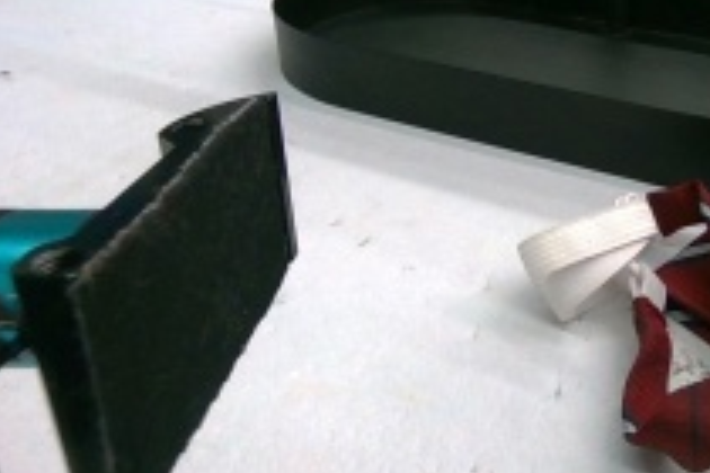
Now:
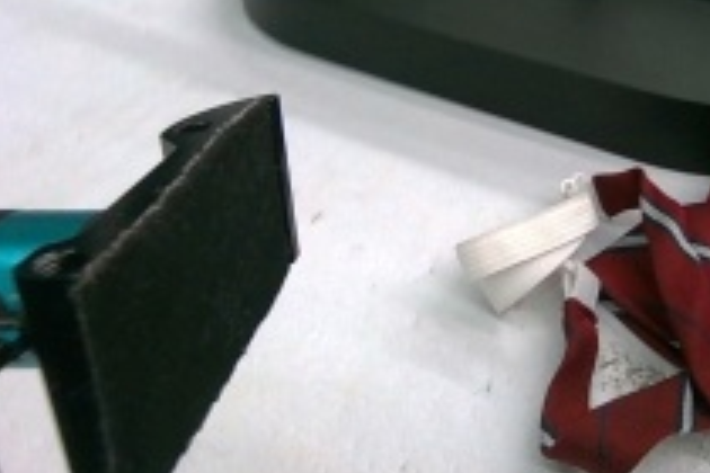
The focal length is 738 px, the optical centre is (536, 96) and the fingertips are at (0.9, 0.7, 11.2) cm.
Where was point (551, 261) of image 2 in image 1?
[617, 259]
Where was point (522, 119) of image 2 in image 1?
[566, 159]
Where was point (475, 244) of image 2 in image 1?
[538, 241]
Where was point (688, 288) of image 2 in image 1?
out of view
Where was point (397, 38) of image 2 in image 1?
[440, 81]
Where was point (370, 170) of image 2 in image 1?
[417, 202]
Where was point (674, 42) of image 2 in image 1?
[706, 95]
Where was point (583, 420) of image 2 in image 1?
[669, 400]
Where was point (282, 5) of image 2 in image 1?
[321, 59]
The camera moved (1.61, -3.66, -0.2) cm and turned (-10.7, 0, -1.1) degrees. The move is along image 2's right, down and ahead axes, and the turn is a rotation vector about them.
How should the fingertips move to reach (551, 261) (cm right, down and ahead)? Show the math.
In image 1: (617, 259)
Lens distortion: small
Corrected for the turn = (617, 259) rotated by (10.7, 0, 1.1) degrees = (613, 120)
Parallax in y = 120 − 261 = -141 px
Pixels from centre = 120 − 96 = 24 px
Depth = (focal length × move down − pixels from centre × move ahead) / parallax = (738 × (-3.66) − 24 × (-0.2)) / (-141) = (-2701.08 − (-4.8)) / (-141) = -2696.28 / (-141) = 19.1 cm
Right of the camera = (x − centre x) × depth / focal length = (551 − 536) × 19.1 / 738 = 0.4 cm
Down from the camera = (y − centre y) × depth / focal length = (261 − 96) × 19.1 / 738 = 4.3 cm
Offset = (right, down, depth) − fingertips = (0.4, 4.3, 19.1) − (0.9, 0.7, 11.2) = (-0.5, 3.6, 7.9) cm
Would the fingertips close on that exact spot? no
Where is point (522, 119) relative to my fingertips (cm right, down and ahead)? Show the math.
In image 1: (566, 159)
Lens distortion: small
Corrected for the turn = (566, 159) rotated by (10.7, 0, 1.1) degrees = (566, 21)
Parallax in y = 21 − 119 = -98 px
Pixels from centre = 21 − 96 = -75 px
Depth = (focal length × move down − pixels from centre × move ahead) / parallax = (738 × (-3.66) − (-75) × (-0.2)) / (-98) = (-2701.08 − 15) / (-98) = -2716.08 / (-98) = 27.7 cm
Right of the camera = (x − centre x) × depth / focal length = (522 − 536) × 27.7 / 738 = -0.5 cm
Down from the camera = (y − centre y) × depth / focal length = (119 − 96) × 27.7 / 738 = 0.9 cm
Offset = (right, down, depth) − fingertips = (-0.5, 0.9, 27.7) − (0.9, 0.7, 11.2) = (-1.4, 0.2, 16.5) cm
Would the fingertips close on that exact spot? no
